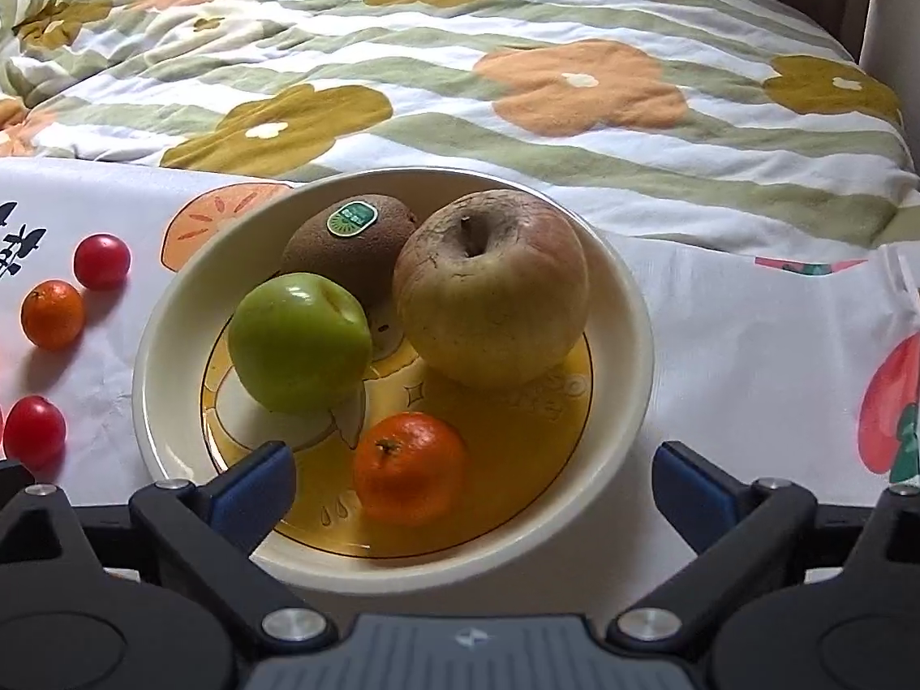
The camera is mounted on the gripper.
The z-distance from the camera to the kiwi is 24 cm.
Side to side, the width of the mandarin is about 4 cm.
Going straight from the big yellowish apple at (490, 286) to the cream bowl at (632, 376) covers 6 cm.
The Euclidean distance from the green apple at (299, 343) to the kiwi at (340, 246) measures 6 cm.
